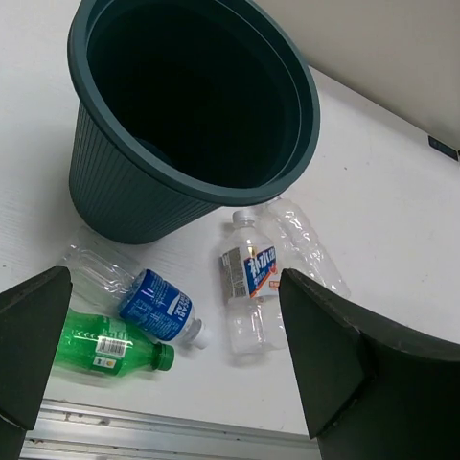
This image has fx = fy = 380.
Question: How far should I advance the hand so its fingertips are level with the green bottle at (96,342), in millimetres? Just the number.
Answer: 77

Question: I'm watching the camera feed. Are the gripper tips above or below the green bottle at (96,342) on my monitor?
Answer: above

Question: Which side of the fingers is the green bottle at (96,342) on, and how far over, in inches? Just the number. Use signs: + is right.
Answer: -3.5

